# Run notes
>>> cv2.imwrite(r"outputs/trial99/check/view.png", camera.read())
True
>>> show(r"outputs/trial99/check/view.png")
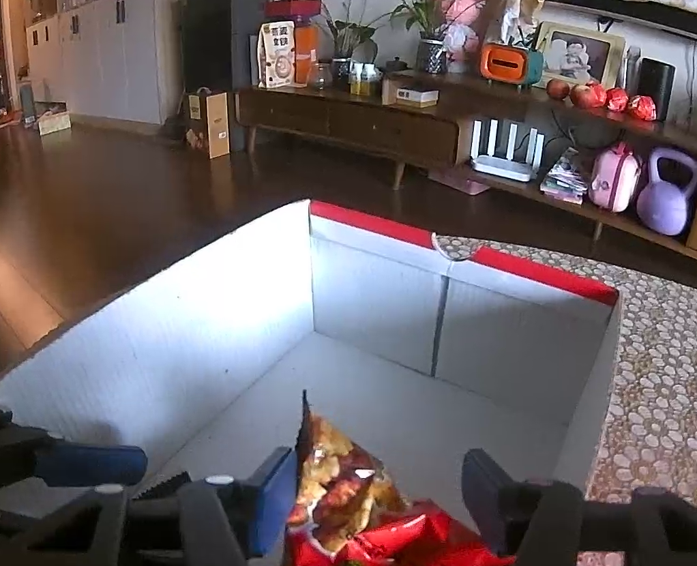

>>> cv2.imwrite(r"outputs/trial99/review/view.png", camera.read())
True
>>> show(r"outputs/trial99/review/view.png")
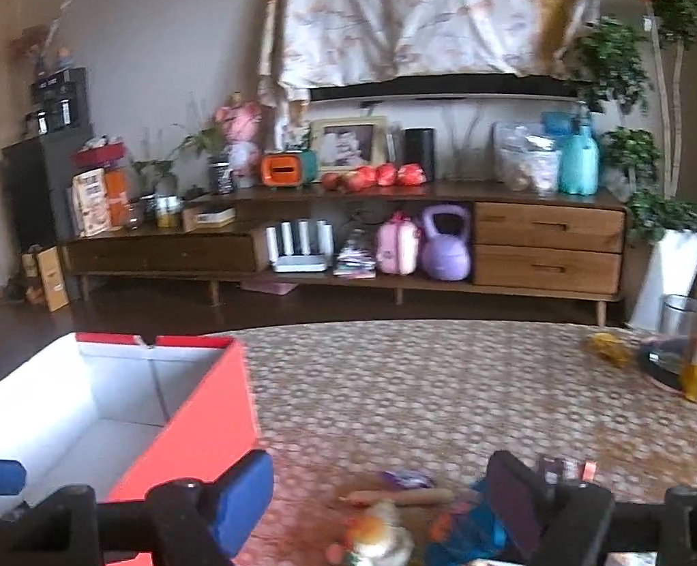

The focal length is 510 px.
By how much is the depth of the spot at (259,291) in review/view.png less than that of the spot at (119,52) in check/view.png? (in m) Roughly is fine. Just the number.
0.6
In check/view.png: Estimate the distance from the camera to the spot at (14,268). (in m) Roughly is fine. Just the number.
1.6
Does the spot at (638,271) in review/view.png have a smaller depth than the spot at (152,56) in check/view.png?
Yep.
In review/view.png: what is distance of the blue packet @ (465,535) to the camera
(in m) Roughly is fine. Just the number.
0.3
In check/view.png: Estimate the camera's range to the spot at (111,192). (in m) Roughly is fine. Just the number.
2.2
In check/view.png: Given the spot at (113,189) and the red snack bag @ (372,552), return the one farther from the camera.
spot at (113,189)
